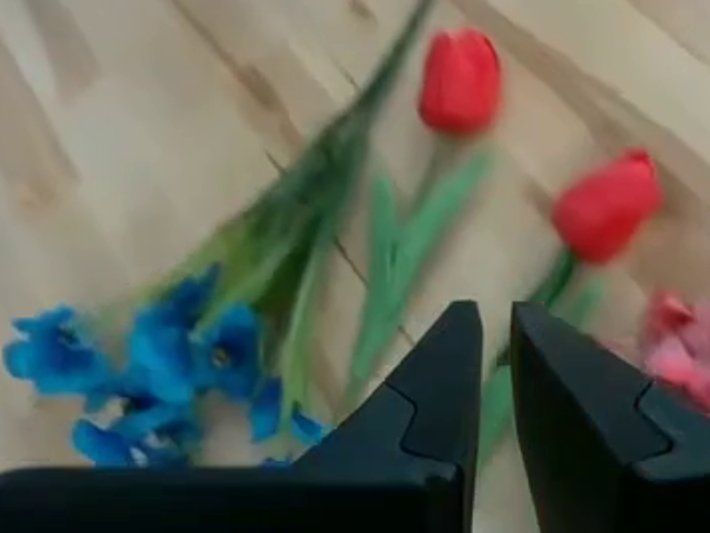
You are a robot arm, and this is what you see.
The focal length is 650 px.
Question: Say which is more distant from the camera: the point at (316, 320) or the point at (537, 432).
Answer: point at (316, 320)

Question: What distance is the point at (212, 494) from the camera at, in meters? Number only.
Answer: 0.036

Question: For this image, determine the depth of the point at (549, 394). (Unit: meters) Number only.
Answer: 0.078

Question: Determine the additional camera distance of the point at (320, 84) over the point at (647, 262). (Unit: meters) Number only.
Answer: 0.079

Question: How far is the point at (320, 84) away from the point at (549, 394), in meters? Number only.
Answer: 0.274

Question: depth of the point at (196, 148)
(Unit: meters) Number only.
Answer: 0.346

